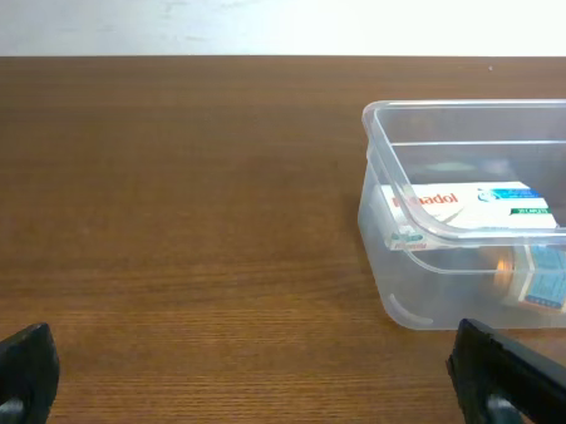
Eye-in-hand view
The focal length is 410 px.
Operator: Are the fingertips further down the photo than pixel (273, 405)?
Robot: No.
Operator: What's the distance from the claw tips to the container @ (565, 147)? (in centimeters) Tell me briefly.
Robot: Approximately 32.8 centimeters.
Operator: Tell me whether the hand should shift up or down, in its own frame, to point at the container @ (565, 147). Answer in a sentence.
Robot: It's down.
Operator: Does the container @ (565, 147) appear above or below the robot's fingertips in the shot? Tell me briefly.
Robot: In the shot, the container @ (565, 147) is above the robot's fingertips.
